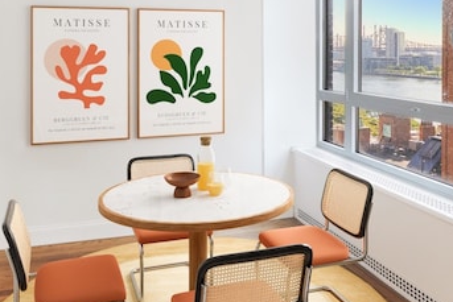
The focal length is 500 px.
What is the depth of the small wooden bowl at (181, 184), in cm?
260.1
